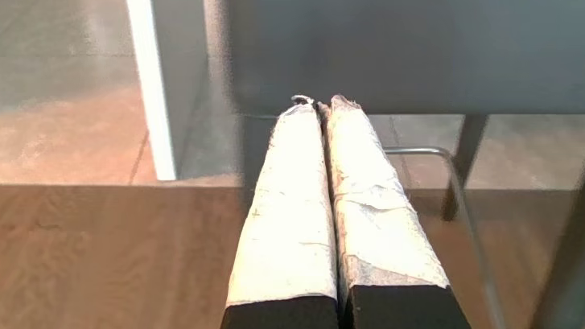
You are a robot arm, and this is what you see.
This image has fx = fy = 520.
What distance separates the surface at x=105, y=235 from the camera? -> About 1.034 m.
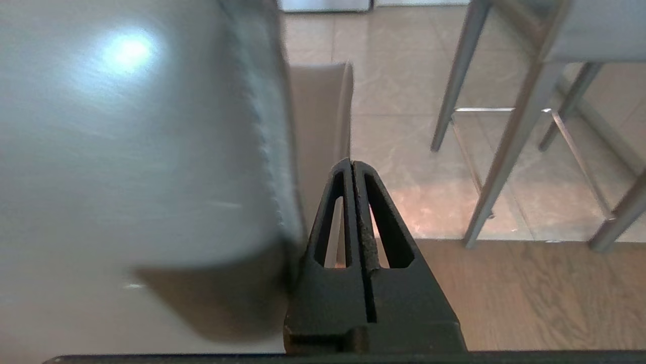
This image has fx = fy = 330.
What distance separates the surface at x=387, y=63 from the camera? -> About 1.694 m.
